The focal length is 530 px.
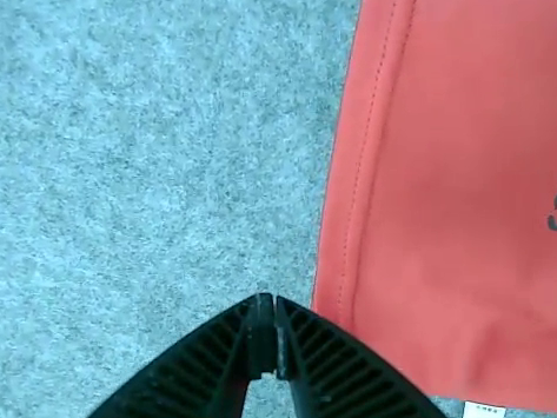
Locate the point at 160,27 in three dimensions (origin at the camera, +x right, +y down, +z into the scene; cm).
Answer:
(-4.0, -6.2, 18.6)

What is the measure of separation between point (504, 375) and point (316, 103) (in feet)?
0.411

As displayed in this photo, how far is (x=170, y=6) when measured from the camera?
0.183 meters

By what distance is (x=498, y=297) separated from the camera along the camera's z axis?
190mm

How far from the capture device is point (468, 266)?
0.619 feet

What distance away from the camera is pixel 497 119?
17.5 centimetres

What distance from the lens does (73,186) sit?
0.204 meters

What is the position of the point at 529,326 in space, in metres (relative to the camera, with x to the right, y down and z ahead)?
(0.092, 0.043, 0.193)

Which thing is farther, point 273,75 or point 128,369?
point 128,369

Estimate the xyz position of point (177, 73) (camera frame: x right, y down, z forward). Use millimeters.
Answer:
(-35, -47, 190)

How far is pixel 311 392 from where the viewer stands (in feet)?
0.313

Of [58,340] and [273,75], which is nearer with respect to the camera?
[273,75]

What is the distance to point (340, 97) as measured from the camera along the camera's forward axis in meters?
0.188

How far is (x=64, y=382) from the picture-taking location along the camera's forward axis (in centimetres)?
23.2

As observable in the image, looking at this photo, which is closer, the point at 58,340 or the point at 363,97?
the point at 363,97

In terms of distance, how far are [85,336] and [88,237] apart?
0.146ft

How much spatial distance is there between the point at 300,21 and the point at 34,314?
0.514ft

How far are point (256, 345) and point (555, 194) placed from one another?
0.121 m

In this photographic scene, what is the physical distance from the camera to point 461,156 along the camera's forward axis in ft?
0.588

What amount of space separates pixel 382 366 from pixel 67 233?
0.152m

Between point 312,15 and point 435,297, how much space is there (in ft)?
0.354
